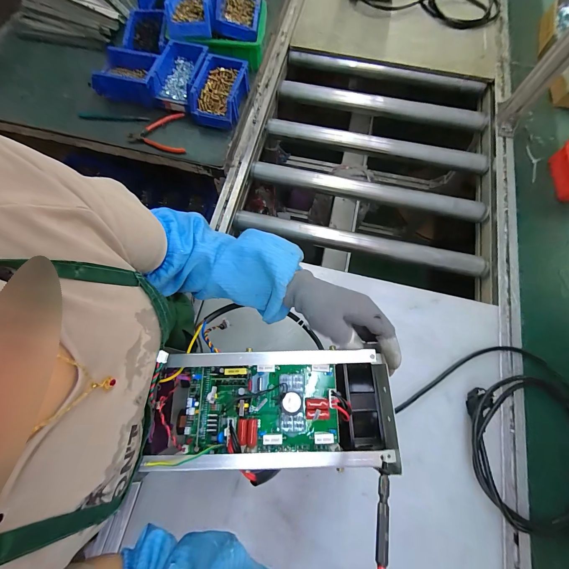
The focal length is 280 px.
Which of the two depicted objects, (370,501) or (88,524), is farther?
(370,501)

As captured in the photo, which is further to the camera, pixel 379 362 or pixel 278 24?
pixel 278 24

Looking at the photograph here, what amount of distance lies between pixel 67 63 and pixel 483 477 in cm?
136.9

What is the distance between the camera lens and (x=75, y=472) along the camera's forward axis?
0.197m

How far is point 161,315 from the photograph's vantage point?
27.4cm

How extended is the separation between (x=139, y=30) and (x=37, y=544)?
1041 mm

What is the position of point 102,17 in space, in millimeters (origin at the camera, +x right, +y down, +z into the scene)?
(-512, -752, 776)

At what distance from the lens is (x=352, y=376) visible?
1.155 feet

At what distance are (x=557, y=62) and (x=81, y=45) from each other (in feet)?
3.930

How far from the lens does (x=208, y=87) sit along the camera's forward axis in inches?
26.57

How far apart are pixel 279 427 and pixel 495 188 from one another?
769 millimetres

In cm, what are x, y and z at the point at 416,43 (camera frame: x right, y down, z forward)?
(39.7, -72.7, 83.1)

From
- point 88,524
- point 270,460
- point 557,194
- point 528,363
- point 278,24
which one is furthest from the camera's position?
point 278,24

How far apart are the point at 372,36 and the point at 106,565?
1.245 meters

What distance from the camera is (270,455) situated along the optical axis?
0.281 metres

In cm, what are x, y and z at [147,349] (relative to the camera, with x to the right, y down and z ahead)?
(-12.8, 6.0, 25.8)

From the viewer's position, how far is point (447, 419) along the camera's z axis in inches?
19.52

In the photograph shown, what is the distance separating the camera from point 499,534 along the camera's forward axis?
0.449m

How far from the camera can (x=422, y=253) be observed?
0.640m

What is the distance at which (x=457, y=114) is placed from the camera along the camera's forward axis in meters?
0.780

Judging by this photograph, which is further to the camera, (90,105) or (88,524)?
(90,105)

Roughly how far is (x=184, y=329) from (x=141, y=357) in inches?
9.73

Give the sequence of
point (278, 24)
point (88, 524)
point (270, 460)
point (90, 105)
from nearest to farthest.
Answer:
point (88, 524)
point (270, 460)
point (90, 105)
point (278, 24)
